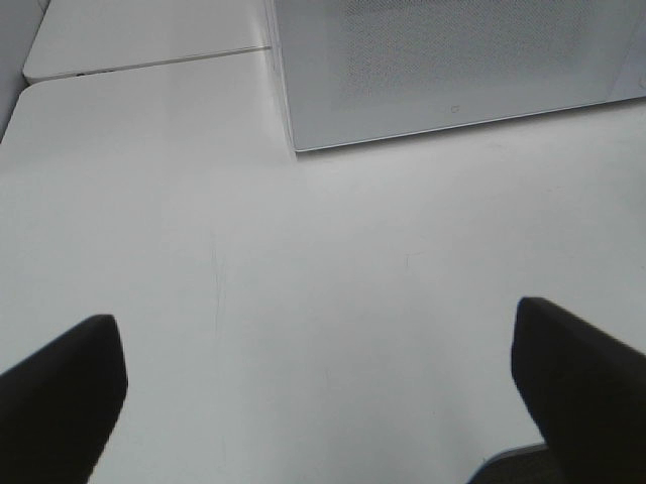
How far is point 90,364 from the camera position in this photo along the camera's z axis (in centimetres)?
10.4

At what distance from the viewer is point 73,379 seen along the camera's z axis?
0.098 meters

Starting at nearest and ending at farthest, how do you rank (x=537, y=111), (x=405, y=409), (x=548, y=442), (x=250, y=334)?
1. (x=548, y=442)
2. (x=405, y=409)
3. (x=250, y=334)
4. (x=537, y=111)

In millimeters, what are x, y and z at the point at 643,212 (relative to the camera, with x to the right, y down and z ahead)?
(299, -7, 467)

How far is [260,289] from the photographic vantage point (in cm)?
44.3

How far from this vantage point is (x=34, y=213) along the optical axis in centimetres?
52.6

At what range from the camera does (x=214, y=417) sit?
373 mm

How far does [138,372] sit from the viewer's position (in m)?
0.401

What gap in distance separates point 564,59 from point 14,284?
57.5 cm

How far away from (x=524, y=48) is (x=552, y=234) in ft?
0.596

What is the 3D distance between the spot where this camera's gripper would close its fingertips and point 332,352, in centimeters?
28.8

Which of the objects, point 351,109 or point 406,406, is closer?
point 406,406

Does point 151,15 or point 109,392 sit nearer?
point 109,392

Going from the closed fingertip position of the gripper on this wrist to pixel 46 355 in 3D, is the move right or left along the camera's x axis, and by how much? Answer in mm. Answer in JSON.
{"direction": "left", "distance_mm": 52}

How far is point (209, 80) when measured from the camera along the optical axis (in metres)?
0.662

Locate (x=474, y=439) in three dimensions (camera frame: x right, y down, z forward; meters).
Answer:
(0.107, 0.153, 0.349)

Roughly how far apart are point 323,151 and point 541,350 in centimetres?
46.0

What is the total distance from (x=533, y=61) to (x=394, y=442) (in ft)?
1.254

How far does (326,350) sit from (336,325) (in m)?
0.024

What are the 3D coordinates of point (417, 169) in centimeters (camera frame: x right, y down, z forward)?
(10.1, -5.3, 52.4)

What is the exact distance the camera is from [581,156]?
20.43 inches

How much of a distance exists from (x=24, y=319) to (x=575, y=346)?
0.468m

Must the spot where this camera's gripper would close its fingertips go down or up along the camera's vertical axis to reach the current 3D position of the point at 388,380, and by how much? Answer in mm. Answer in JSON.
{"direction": "down", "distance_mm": 91}

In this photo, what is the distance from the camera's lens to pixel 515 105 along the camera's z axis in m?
0.539

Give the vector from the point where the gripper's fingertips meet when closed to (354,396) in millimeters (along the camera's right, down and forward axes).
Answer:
(25, 101, 254)

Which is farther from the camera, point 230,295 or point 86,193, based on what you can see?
point 86,193

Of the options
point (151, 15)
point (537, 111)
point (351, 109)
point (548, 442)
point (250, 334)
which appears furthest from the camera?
point (151, 15)
